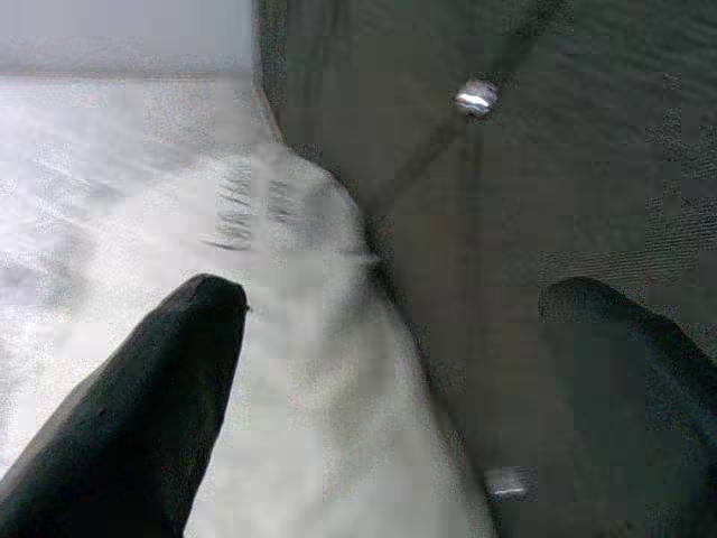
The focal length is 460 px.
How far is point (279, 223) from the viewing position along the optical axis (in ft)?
1.393

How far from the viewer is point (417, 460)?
0.283 metres

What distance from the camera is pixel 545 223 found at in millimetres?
213

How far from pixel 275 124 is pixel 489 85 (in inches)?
31.45

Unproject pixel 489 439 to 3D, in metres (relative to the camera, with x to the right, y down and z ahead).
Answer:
(0.077, 0.105, 0.275)

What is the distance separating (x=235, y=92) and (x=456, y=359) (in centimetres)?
100.9

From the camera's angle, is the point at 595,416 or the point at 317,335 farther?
the point at 317,335

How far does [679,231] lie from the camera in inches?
5.98

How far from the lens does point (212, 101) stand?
1061 mm

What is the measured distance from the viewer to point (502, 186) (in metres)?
0.242

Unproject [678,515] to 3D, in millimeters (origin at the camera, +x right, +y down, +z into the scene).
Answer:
(44, 34, 64)

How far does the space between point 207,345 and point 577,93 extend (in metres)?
0.181

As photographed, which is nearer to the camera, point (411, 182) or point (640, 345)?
point (640, 345)

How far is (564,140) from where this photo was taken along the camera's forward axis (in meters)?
0.197

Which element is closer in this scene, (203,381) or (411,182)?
(203,381)

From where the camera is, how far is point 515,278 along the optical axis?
0.778 feet

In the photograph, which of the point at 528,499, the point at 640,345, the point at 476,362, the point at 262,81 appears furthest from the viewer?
the point at 262,81

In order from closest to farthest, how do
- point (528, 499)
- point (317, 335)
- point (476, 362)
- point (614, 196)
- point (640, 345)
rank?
point (640, 345), point (614, 196), point (528, 499), point (476, 362), point (317, 335)

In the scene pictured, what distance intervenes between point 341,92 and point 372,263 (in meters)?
0.206

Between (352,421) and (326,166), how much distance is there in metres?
0.388

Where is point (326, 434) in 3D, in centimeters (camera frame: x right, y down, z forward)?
(-2.0, 10.2, 27.5)

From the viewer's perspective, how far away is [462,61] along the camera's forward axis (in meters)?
0.269

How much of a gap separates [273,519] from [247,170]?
13.92 inches
